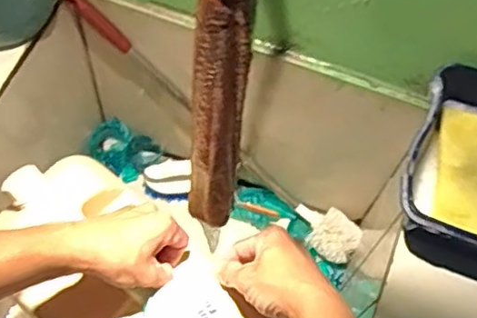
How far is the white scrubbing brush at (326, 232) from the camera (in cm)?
99.7
